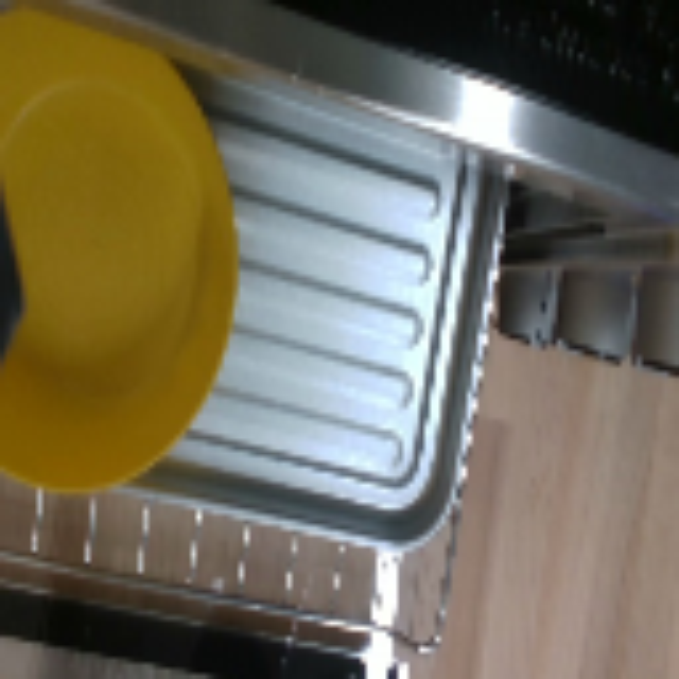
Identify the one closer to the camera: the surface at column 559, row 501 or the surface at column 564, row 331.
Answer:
surface at column 564, row 331
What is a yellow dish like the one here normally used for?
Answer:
It is normally used for holding or serving food.
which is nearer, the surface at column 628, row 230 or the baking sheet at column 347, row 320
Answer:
surface at column 628, row 230
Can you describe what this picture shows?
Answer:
A yellow dish sits over the left part of a ribbed metal tray on a wire rack, with a wood-grain surface visible below and to the right.
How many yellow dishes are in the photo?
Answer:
Just one
